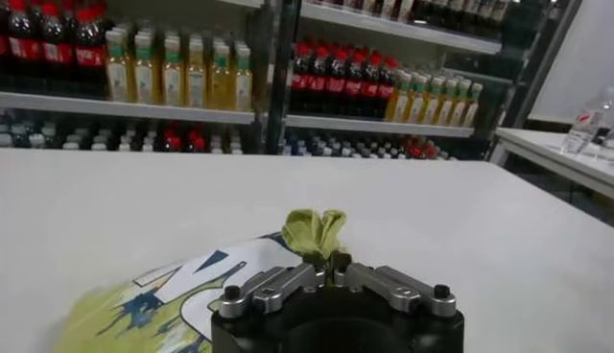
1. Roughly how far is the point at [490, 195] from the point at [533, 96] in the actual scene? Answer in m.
2.247 m
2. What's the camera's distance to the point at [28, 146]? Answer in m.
0.920 m
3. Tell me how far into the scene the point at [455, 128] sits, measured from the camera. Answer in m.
1.355 m
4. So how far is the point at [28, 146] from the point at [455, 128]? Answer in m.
1.524 m
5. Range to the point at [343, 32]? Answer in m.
1.336 m
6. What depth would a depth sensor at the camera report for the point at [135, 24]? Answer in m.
1.060 m
